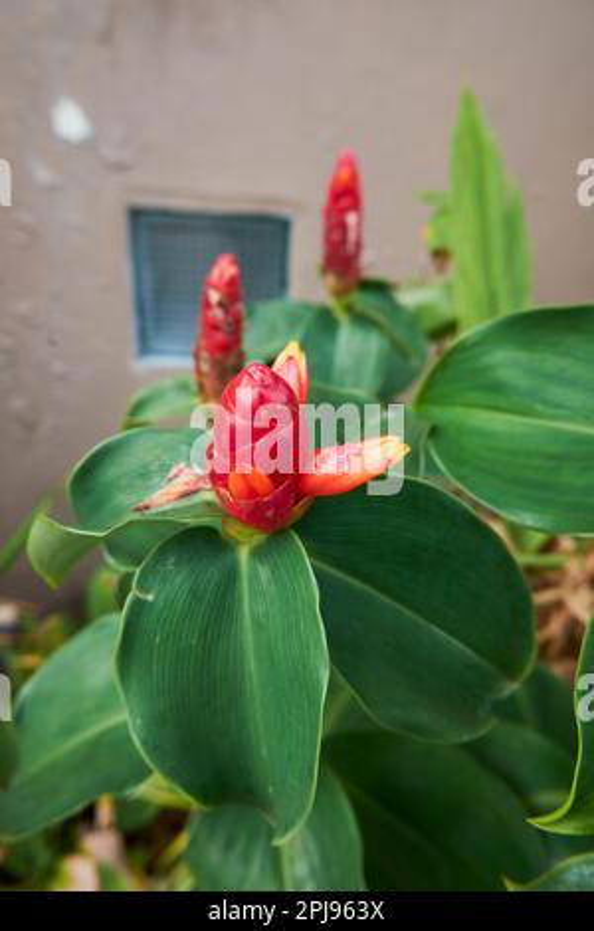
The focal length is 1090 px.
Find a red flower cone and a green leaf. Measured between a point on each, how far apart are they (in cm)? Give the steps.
Red flower cone: at (276, 450), depth ≈ 43.4 cm
Green leaf: at (228, 672), depth ≈ 45.5 cm
Gap across the image ≈ 9.5 cm
Depth gap = 45.5 - 43.4 = 2.1 cm
Total distance = sqrt(gap across the image^2 + depth gap^2) = sqrt(9.5^2 + 2.1^2) = 9.7 cm
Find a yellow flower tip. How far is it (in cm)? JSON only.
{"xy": [294, 369], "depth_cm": 46.6}
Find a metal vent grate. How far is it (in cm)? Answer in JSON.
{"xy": [189, 264], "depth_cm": 92.1}
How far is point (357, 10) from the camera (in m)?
0.884
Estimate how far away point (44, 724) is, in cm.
65.0
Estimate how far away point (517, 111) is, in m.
0.952
